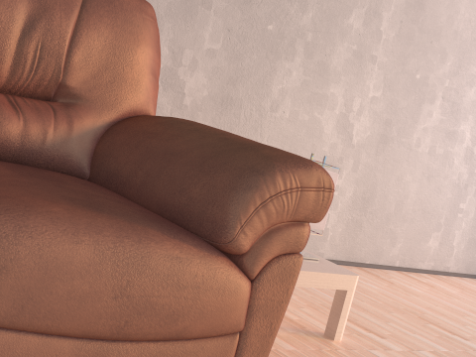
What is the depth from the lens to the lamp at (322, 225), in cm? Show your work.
Edge pixels: (326, 155), (305, 258)
True span across the view ≈ 38.1 cm
Span in pixels = √((326 - 305)² + (258 - 155)²) = 105 px
Focal length ≈ 880 px
Distance = focal length × true span / span in pixels = 880 × 38.1 / 105 = 319.3 cm
